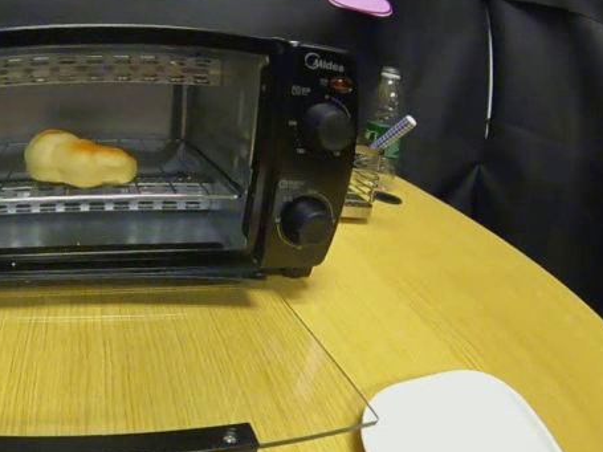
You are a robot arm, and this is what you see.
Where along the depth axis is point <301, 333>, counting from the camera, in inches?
10.1 inches from the camera.

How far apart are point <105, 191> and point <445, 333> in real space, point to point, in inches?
About 10.6 inches, straight-line.

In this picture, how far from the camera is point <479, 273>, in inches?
It's about 16.8 inches away.

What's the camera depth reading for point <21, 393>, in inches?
Maybe 5.9 inches.

